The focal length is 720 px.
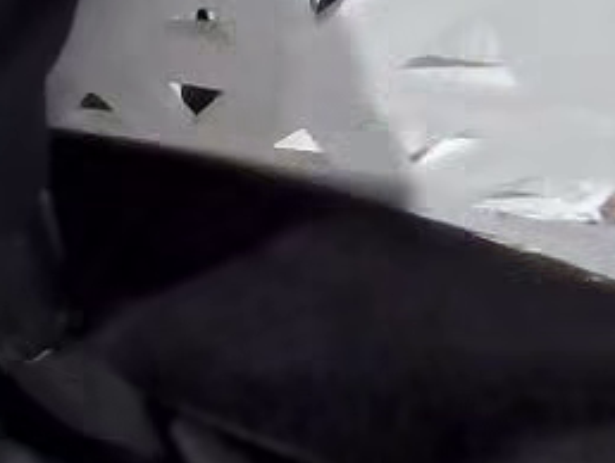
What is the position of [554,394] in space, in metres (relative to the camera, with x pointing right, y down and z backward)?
(0.029, 0.020, -0.098)

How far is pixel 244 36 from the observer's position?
7.4 centimetres

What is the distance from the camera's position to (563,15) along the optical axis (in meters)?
0.07

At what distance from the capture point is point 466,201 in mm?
93

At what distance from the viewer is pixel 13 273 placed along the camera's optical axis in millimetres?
82

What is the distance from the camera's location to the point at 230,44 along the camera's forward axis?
75 mm

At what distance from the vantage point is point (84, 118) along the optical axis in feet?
0.29

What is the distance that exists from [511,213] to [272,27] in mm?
39

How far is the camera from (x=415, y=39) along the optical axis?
0.07m

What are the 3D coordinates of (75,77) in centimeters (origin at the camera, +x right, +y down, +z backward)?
(-2.8, -1.9, -8.4)

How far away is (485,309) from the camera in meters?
0.10

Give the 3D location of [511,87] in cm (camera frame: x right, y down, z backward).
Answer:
(1.9, -1.4, -7.4)

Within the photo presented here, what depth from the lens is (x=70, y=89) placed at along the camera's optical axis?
8.7cm
